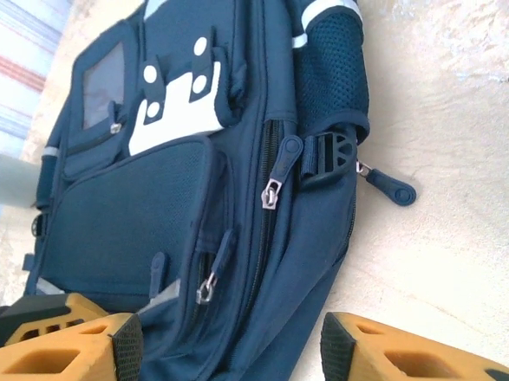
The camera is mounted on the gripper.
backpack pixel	(146, 208)
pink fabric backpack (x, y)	Not found.
